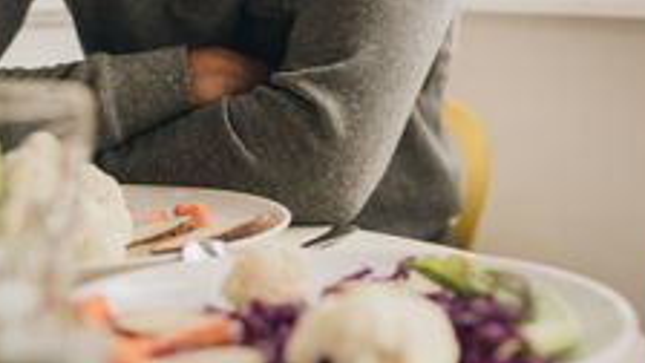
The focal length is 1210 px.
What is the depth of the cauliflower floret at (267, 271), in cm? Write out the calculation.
Endpoints: (221, 286), (313, 282)
Real span ≈ 6.2 cm
Apparent span = √((313 - 221)² + (286 - 282)²) = 92 px
Distance = focal length × real span / apparent span = 1210 × 6.2 / 92 = 81.5 cm
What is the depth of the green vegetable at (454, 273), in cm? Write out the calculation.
Endpoints: (408, 257), (492, 297)
Real span ≈ 6.5 cm
Apparent span = √((492 - 408)² + (297 - 257)²) = 93 px
Distance = focal length × real span / apparent span = 1210 × 6.5 / 93 = 84.6 cm
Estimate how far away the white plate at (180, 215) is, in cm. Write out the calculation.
Endpoints: (84, 269), (291, 222)
Real span ≈ 21.2 cm
Apparent span = √((291 - 84)² + (269 - 222)²) = 212 px
Distance = focal length × real span / apparent span = 1210 × 21.2 / 212 = 121.0 cm
